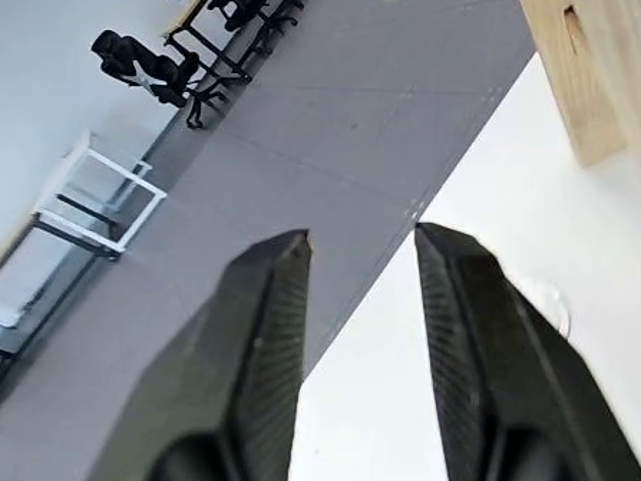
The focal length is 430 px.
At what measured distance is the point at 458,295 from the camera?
67 mm

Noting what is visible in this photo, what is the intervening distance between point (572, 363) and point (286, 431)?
4.6 centimetres

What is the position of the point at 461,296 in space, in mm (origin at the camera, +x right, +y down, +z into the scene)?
(22, 9, 67)

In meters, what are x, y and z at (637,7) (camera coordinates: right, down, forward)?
(0.064, -0.047, 0.083)

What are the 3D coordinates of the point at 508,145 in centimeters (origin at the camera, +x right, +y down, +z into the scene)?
(16.3, -8.2, 36.7)

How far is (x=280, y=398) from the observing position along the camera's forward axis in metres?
0.07

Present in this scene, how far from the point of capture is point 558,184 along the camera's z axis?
313 mm

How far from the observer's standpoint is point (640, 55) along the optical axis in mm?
90

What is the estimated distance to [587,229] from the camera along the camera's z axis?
283 mm

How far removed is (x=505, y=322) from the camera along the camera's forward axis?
0.207 ft

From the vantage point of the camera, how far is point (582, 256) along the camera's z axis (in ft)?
0.90

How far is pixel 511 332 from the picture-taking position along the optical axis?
62 mm

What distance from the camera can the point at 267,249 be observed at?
0.08 m
